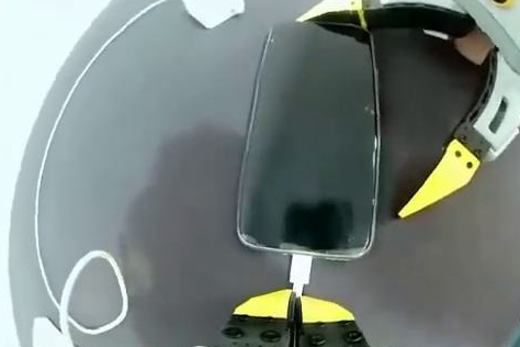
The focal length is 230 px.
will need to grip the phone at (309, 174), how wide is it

3 in

